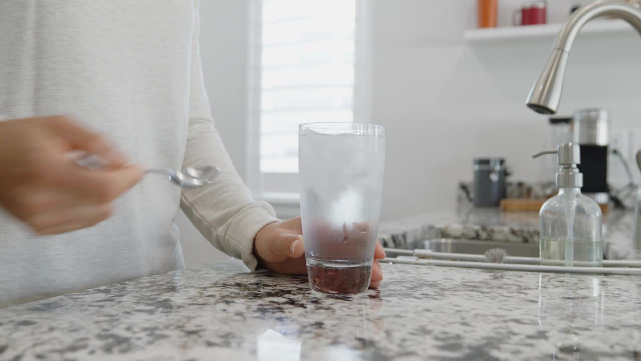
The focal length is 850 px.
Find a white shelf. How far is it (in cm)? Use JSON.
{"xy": [544, 31], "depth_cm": 232.8}
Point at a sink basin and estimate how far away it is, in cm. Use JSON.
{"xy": [476, 247], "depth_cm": 161.9}
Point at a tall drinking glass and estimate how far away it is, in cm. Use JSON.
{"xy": [340, 202], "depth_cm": 86.6}
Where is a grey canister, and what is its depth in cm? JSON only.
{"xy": [489, 182], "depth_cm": 227.5}
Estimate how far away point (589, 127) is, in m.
2.177
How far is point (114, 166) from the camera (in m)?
0.817
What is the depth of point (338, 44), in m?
2.819
